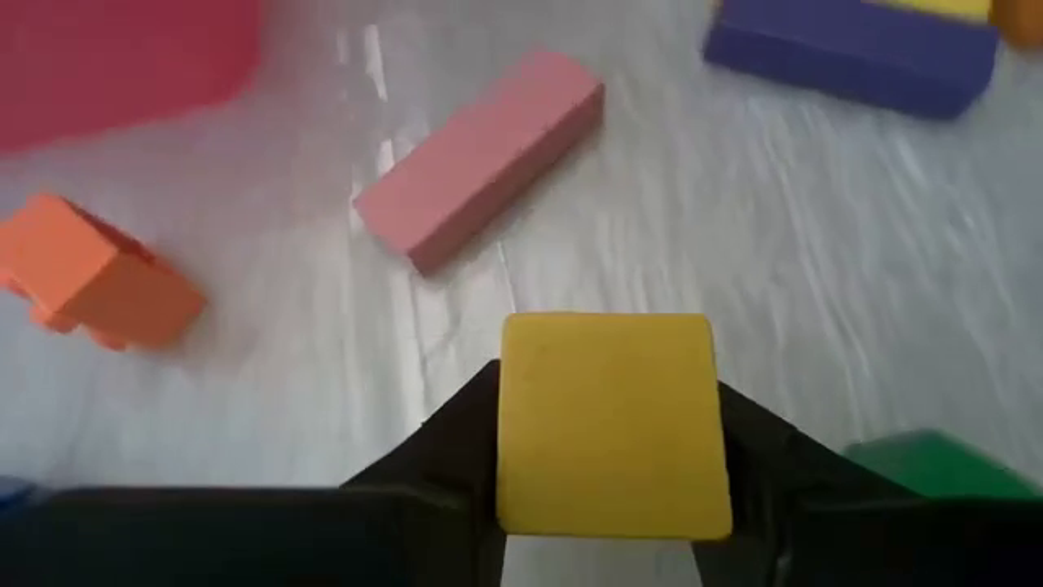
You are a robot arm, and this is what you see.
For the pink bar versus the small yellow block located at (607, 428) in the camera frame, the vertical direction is up.
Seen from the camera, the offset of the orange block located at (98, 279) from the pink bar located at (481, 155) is 0.09 meters left, 0.03 meters down and 0.02 meters back.
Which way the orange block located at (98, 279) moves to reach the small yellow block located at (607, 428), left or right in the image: right.
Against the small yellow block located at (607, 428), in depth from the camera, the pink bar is farther.
